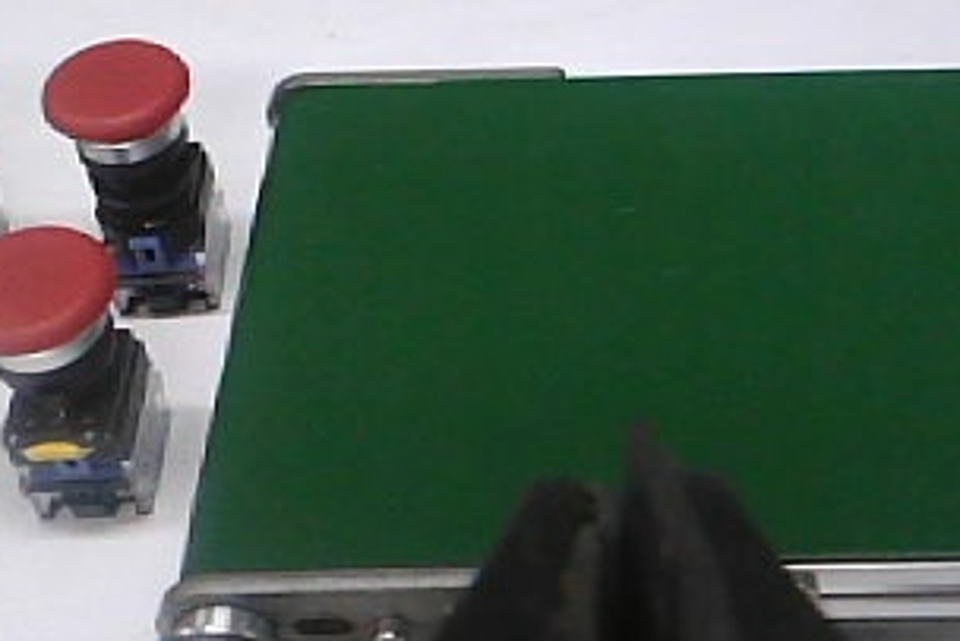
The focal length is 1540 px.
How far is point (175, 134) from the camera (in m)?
0.42
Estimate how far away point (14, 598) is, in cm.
38.9
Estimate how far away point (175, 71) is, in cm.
41.5
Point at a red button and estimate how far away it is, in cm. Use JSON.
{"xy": [115, 93], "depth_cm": 40.9}
